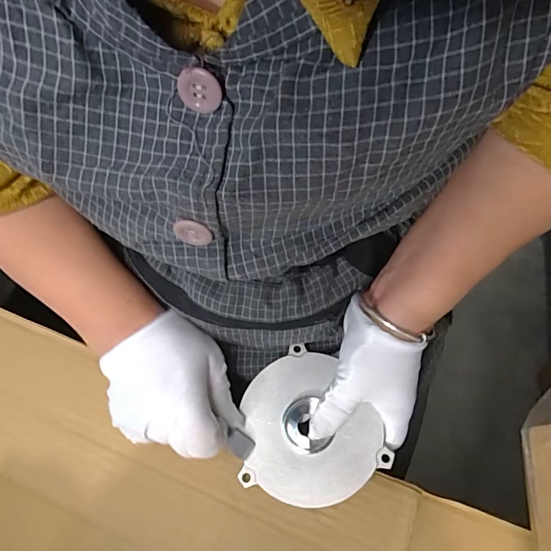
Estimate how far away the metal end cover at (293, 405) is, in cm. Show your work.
Edges: (303, 344), (303, 508)
True size ≈ 12.7 cm
Apparent size = 508 − 344 = 164 px
Focal length ≈ 440 px
Distance from the camera = focal length × true size ÷ apparent size = 440 × 12.7 ÷ 164 = 34.1 cm
